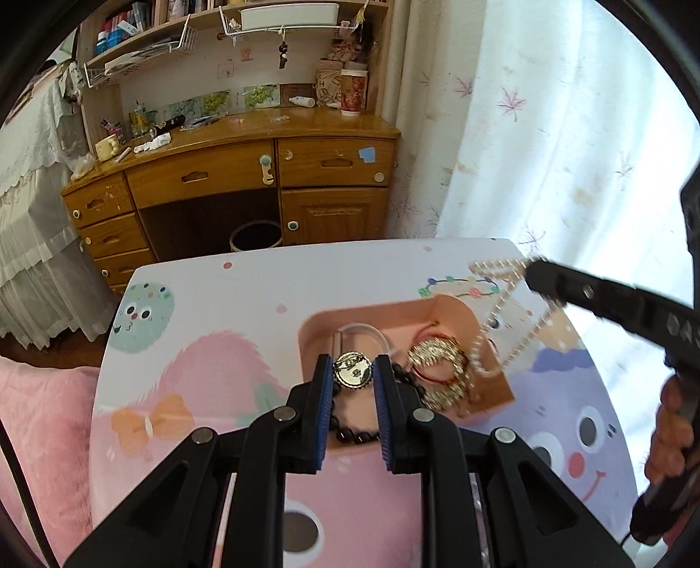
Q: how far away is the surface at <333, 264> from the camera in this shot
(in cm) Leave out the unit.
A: 35.9
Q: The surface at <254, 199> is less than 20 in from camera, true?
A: no
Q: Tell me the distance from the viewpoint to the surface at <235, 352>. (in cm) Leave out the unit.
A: 26.1
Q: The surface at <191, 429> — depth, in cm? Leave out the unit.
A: 20.1
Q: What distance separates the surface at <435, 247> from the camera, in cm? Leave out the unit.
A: 40.2
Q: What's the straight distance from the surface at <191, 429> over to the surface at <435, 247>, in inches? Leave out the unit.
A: 15.9
